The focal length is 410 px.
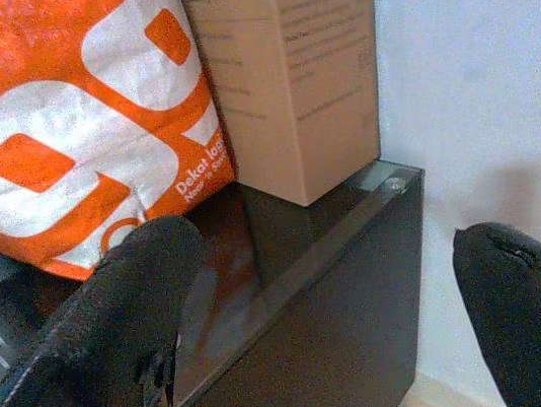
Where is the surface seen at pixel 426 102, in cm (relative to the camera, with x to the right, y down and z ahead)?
(20.7, -13.5, 54.2)

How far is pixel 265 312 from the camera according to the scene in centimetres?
41.3

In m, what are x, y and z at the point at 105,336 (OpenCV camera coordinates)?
(-0.024, 0.020, 0.062)

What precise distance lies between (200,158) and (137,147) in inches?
3.53

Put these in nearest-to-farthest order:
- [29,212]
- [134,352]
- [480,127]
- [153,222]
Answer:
[134,352] → [153,222] → [29,212] → [480,127]

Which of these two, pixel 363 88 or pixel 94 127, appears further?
pixel 363 88

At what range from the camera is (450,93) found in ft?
1.687

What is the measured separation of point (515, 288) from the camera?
0.076 metres

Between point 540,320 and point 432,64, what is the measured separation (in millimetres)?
508

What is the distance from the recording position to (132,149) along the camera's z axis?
18.48 inches

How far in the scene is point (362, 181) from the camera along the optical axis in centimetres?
58.0

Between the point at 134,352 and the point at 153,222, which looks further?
the point at 153,222

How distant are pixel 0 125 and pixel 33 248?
13.4 centimetres

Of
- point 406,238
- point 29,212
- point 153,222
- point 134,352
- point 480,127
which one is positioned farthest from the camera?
point 406,238

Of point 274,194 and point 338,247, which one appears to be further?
point 274,194

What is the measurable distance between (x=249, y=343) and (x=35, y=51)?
0.334m

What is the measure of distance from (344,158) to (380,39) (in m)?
0.163

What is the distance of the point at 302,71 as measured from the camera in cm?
45.8

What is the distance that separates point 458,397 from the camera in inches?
32.58

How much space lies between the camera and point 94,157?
0.445 m

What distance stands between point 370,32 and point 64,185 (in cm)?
39.7

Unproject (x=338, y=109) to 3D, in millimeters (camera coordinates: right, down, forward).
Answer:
(86, -118, 520)

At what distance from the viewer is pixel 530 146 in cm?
48.2
